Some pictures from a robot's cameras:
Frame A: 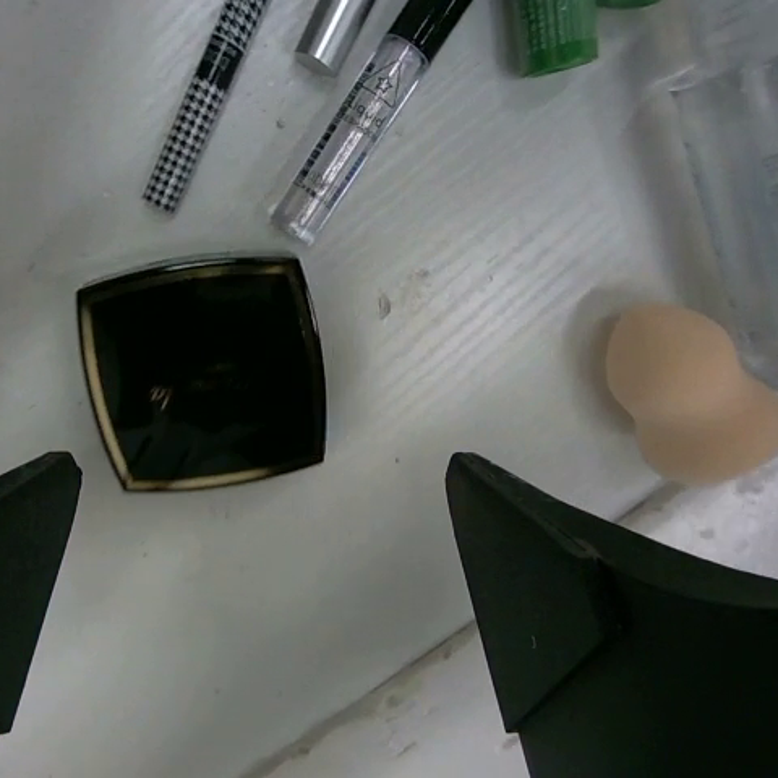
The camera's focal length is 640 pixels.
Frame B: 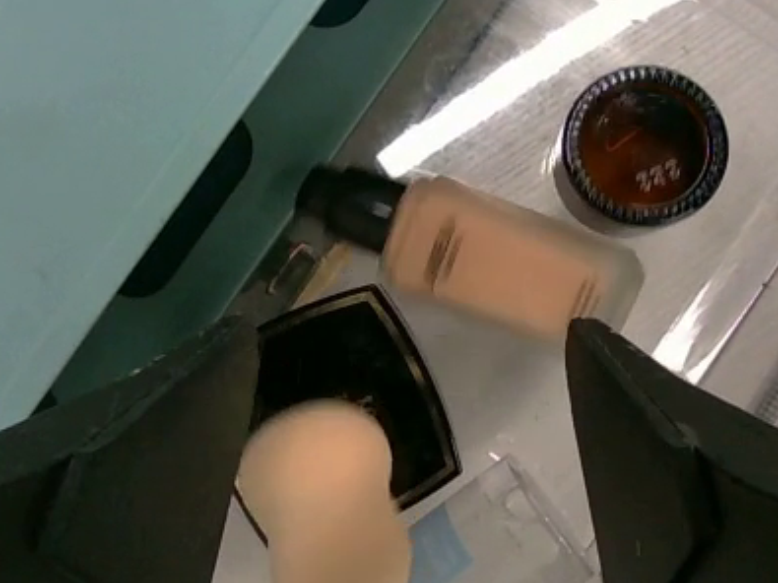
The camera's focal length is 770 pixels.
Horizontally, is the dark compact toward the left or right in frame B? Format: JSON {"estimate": "right"}
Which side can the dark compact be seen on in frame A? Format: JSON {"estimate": "left"}
